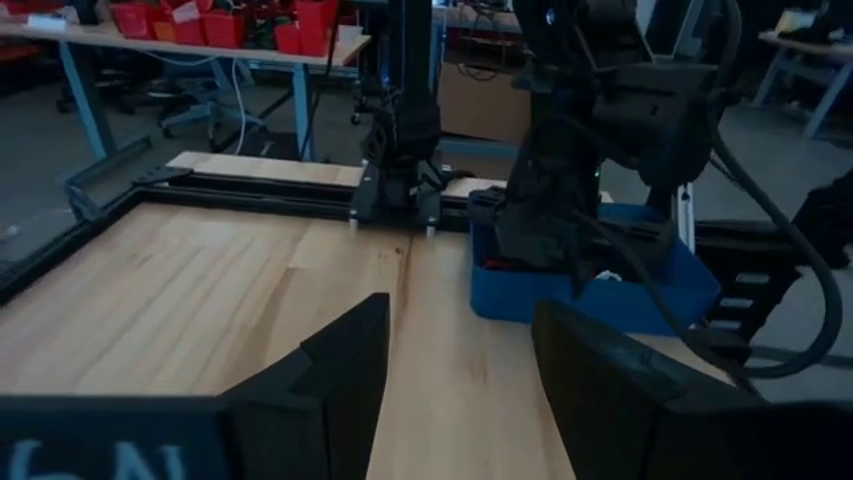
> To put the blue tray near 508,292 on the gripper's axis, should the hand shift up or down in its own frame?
down
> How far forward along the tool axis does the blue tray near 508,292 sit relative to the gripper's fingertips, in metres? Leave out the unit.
0.300
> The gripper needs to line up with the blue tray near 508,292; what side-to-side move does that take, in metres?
0.069 right
